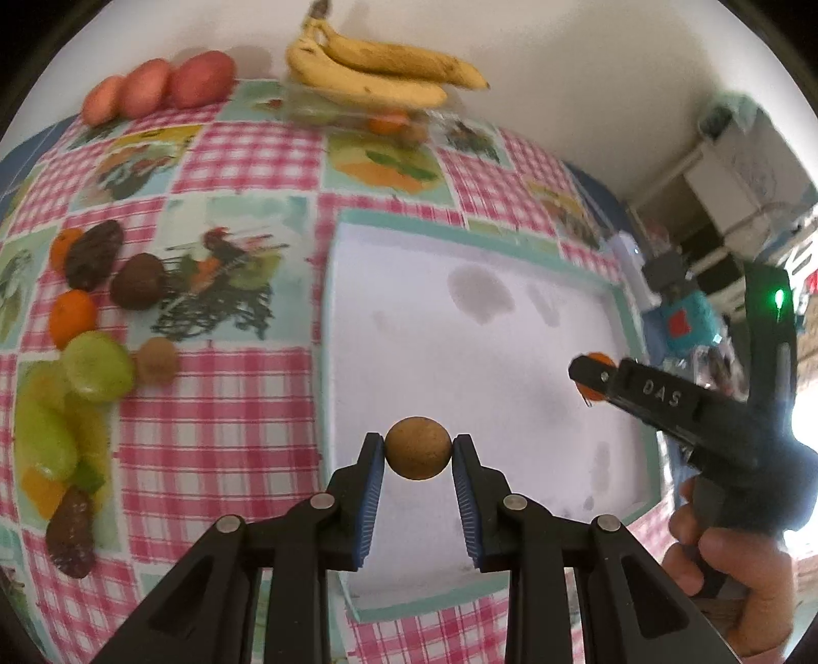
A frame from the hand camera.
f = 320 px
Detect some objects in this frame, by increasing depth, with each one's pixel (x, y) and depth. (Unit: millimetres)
1. clear plastic container: [302, 105]; 202 mm
2. white tray: [477, 335]; 219 mm

